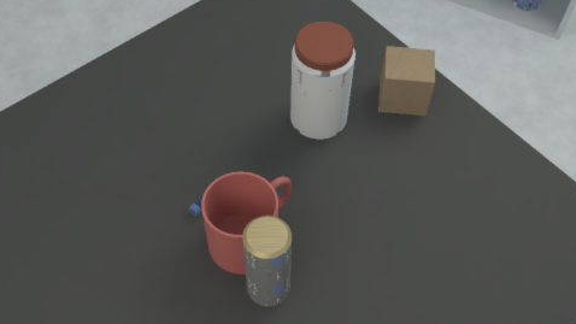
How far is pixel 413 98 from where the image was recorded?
1004 millimetres

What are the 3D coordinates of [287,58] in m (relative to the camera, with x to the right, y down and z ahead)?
(-0.001, -0.155, 1.093)

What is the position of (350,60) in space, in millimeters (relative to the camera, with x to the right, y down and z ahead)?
(77, -126, 906)

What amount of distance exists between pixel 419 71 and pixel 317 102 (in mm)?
156

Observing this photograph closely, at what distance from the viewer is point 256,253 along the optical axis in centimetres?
75.5

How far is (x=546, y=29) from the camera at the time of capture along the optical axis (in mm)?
2206

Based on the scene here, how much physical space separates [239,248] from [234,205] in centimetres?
9.5

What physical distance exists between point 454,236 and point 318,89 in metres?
0.26

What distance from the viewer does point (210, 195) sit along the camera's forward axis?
2.808 ft

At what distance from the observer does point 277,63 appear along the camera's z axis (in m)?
1.09

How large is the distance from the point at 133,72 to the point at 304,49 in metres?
0.31

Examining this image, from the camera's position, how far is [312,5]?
115.8 centimetres

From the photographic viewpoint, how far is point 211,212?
883 mm

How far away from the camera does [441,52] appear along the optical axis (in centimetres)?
217.0
